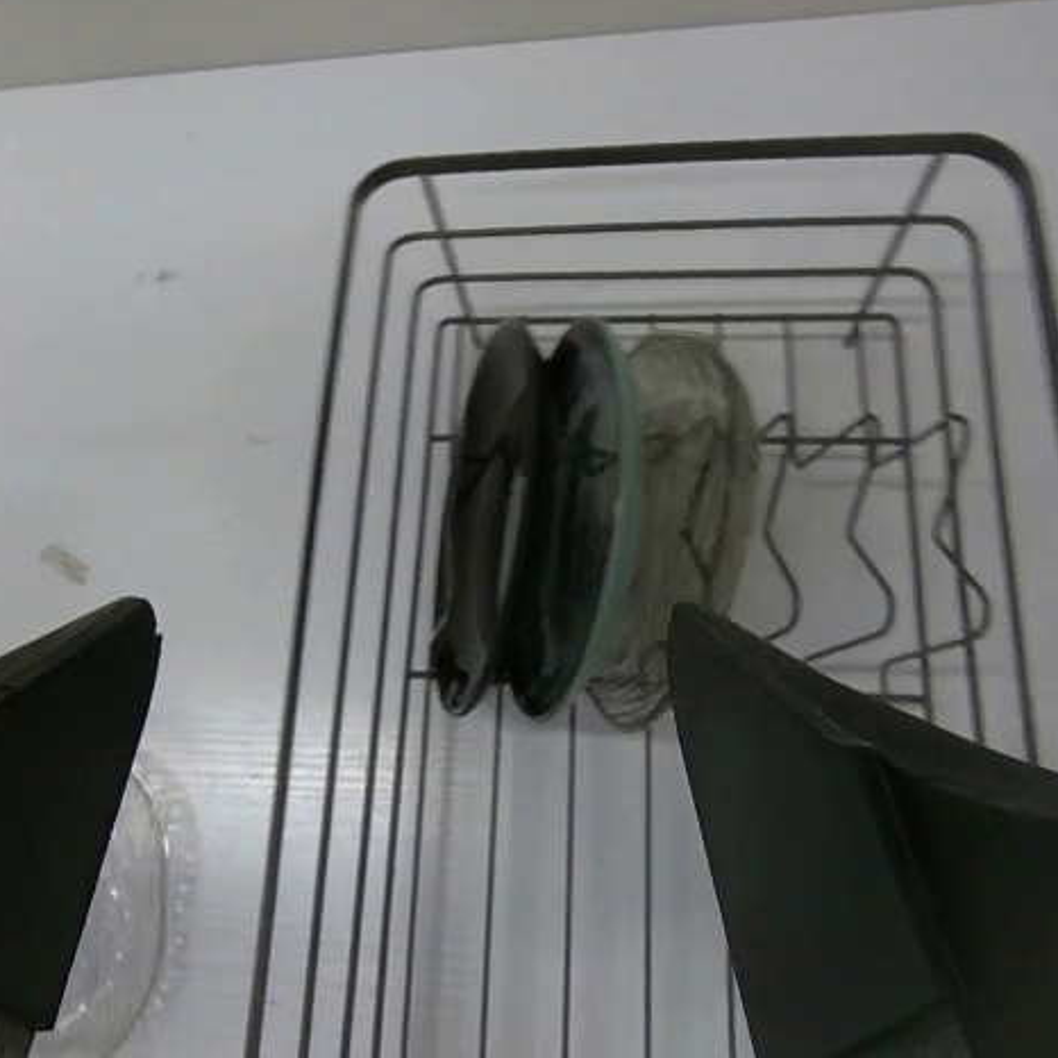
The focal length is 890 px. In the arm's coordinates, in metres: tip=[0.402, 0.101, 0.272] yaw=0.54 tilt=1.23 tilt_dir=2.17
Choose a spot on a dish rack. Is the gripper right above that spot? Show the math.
Dish rack: pixel (491, 877)
Spot straight below the gripper: (539, 753)
Error right in the image ≈ -0.021 m
Error up in the image ≈ -0.049 m
Image right, in the arm's axes = (cos(yaw), sin(yaw)) = (cos(0.54), sin(0.54)) = (0.858, 0.514)
Image up, in the arm's axes = (-sin(yaw), cos(yaw)) = (-0.514, 0.858)
Move = error right × image right + error up × image up = -0.021 × (0.858, 0.514) + (-0.049) × (-0.514, 0.858) = (0.007, -0.053) m
New position = tip + move = (0.402, 0.101) + (0.007, -0.053) = (0.409, 0.048) m
Length of the move = √(0.007² + (-0.053)²) = 0.053 m
Lined up (within 0.02 m)? 0.053 ≥ 0.02, so no
